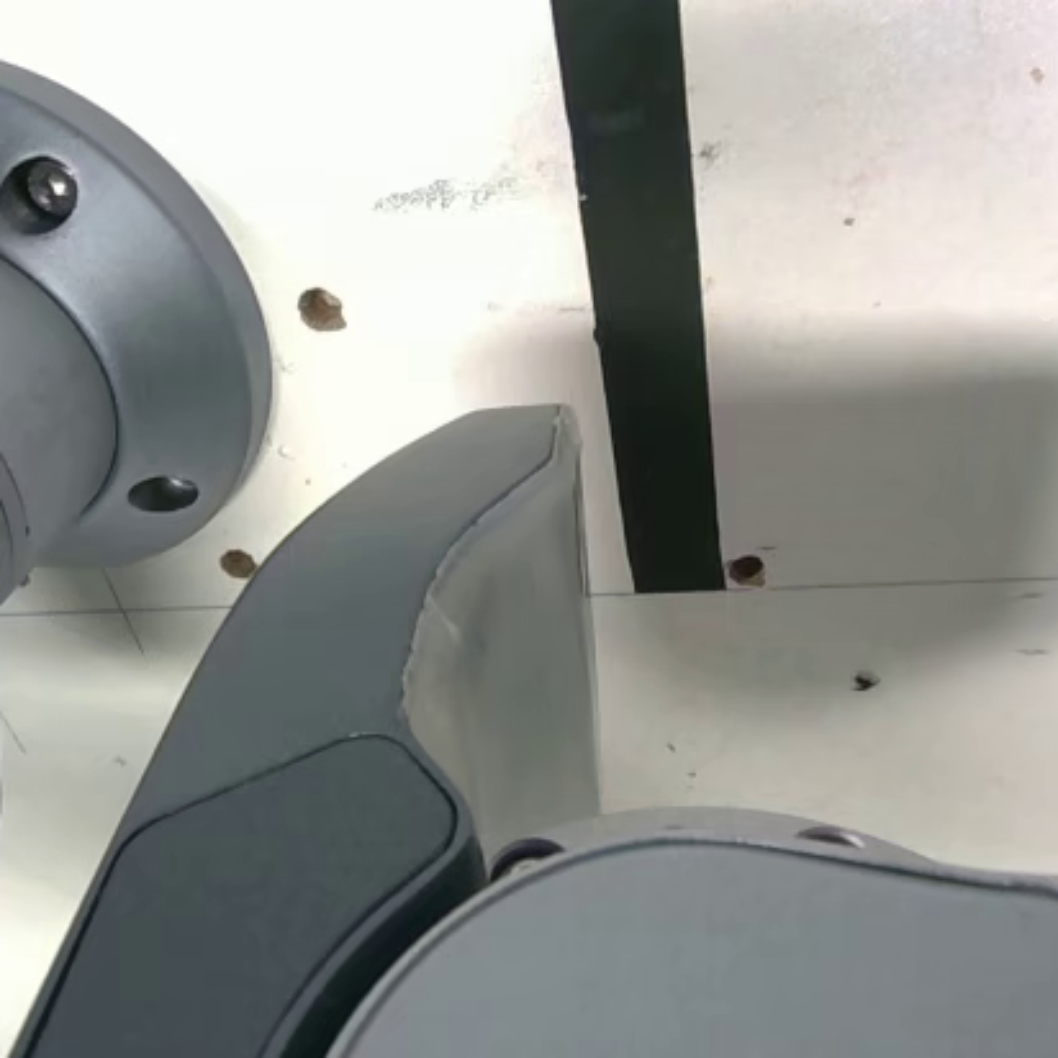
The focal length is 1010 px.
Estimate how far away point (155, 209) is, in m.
0.173
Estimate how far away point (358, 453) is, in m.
0.209
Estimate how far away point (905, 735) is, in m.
0.241
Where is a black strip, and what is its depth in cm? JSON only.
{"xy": [627, 224], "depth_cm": 17.6}
